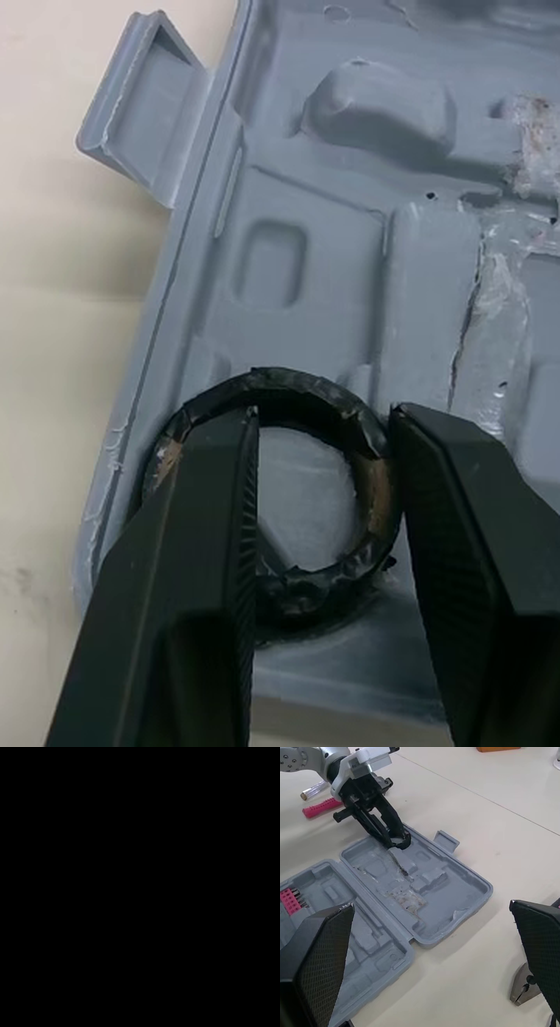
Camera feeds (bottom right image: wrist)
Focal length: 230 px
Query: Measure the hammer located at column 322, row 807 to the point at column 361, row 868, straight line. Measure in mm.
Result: 185 mm.
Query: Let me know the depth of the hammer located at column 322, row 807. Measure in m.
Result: 0.428 m.
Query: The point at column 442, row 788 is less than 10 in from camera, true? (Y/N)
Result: N.
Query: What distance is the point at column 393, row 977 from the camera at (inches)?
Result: 8.7 in.
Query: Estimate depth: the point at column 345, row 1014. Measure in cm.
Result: 19.9 cm.
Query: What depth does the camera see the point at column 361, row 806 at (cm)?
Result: 32.9 cm.
